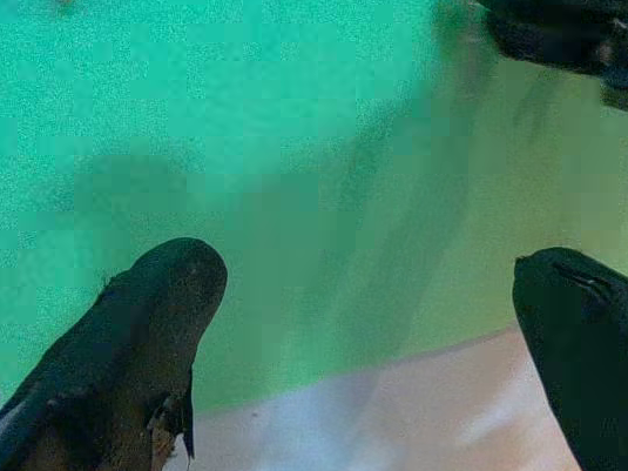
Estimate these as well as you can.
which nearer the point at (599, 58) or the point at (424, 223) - The point at (599, 58).
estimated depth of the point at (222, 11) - 21 cm.
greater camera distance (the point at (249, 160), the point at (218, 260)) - The point at (249, 160).
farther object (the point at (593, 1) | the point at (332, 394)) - The point at (332, 394).
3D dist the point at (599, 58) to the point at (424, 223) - 14 cm.
